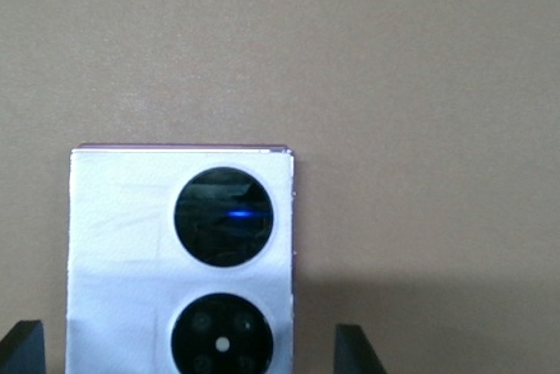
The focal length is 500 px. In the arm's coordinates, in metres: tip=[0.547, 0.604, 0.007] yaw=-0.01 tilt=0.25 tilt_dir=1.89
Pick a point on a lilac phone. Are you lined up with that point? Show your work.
Lilac phone: pixel (181, 278)
Spot straight below the gripper: (193, 336)
Error right in the picture ≈ -0.001 m
Error up in the picture ≈ 0.021 m
Picture right, in the arm's axes = (cos(yaw), sin(yaw)) = (cos(-0.01), sin(-0.01)) = (1.000, -0.010)
Picture up, in the arm's axes = (-sin(yaw), cos(yaw)) = (0.010, 1.000)
Move = error right × picture right + error up × picture up = -0.001 × (1.000, -0.010) + 0.021 × (0.010, 1.000) = (-0.001, 0.021) m
New position = tip + move = (0.547, 0.604) + (-0.001, 0.021) = (0.546, 0.625) m
Distance to move = √((-0.001)² + 0.021²) = 0.021 m
Lined up (within 0.02 m)? 0.021 ≥ 0.02, so no
